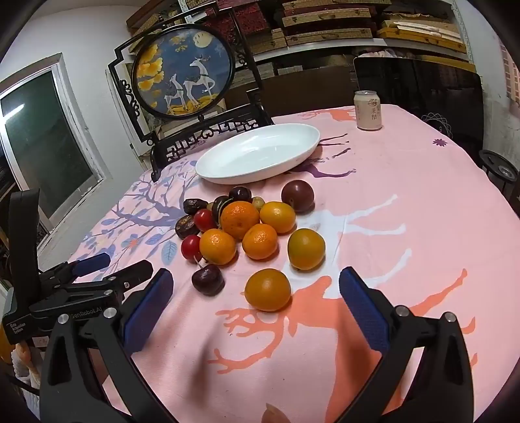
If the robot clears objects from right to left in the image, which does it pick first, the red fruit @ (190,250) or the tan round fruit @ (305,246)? The tan round fruit
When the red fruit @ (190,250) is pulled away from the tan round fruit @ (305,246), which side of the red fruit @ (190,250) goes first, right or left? Left
